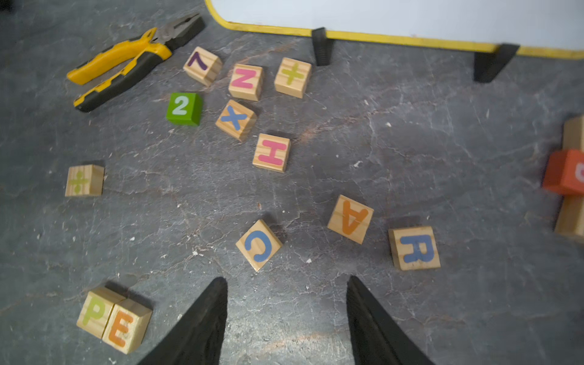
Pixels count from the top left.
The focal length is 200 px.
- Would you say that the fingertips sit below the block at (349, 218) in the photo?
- Yep.
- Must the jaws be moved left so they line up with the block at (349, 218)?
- nope
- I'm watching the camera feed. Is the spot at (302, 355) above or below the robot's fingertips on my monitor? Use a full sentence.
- In the image, the spot at (302, 355) is below the robot's fingertips.
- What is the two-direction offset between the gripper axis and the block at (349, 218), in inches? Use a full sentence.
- In the end effector's frame, pointing the fingers straight at the block at (349, 218) calls for a shift of 2.1 in to the right and 0.8 in down.
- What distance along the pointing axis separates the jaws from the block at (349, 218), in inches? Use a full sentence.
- The remaining forward travel before the fingers are even with the block at (349, 218) is 3.1 in.
